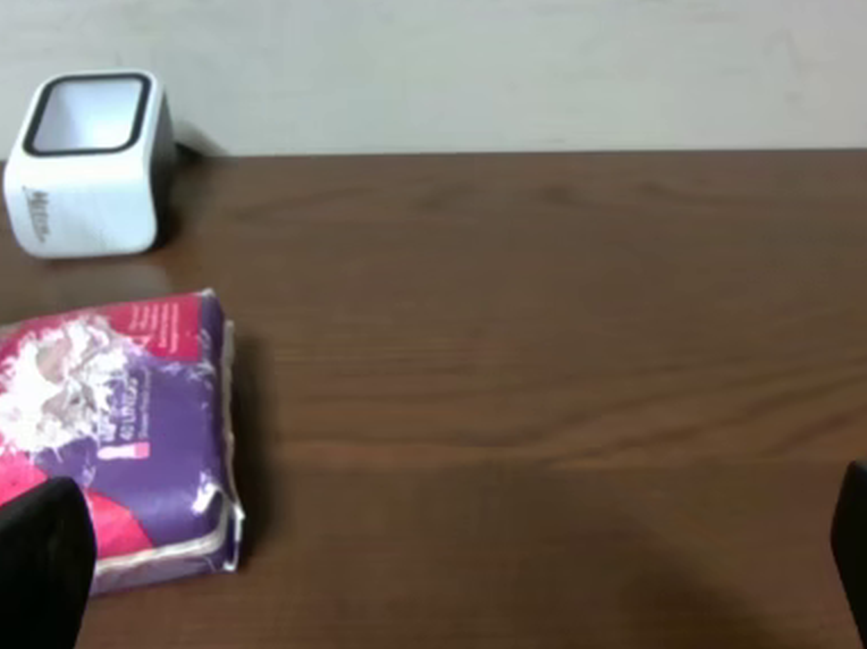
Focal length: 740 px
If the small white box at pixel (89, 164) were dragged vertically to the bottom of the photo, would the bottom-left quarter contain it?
yes
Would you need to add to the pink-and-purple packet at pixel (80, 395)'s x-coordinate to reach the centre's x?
yes
